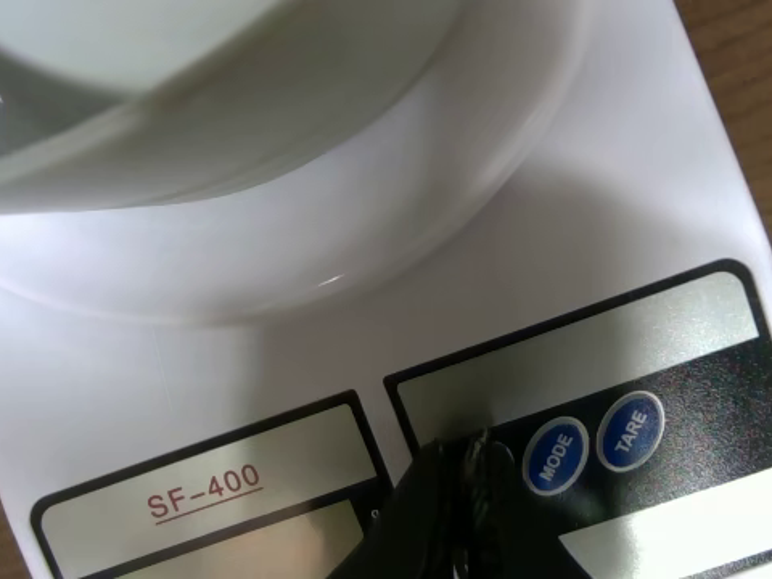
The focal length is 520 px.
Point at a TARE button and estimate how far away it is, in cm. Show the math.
Pixel: (629, 433)
Edges: (611, 470), (650, 392)
Span in the image = √((650 − 611)² + (470 − 392)²) = 87 px
Actual span ≈ 1.6 cm
Distance from the camera = focal length × actual span ÷ span in the image = 520 × 1.6 ÷ 87 = 9.6 cm
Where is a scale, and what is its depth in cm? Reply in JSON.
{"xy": [200, 444], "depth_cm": 9.7}
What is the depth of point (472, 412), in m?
0.095
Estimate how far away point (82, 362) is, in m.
0.098
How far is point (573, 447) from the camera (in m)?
0.095
